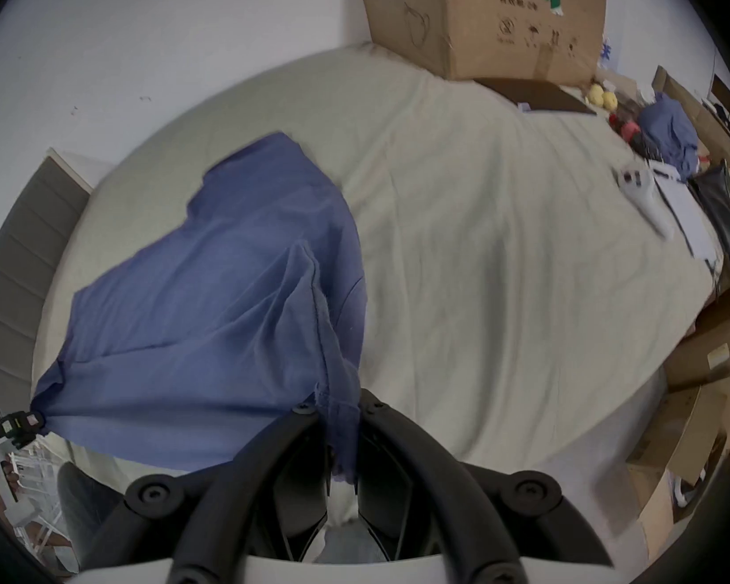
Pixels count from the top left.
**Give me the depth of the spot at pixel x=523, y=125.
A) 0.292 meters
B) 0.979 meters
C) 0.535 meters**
A)

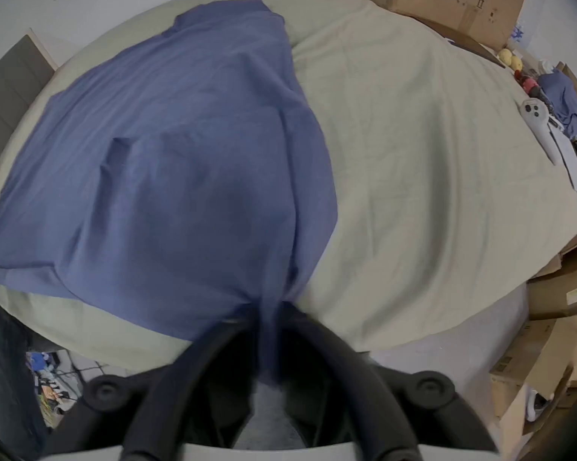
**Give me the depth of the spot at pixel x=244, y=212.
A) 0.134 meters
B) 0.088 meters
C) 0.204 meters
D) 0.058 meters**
A)

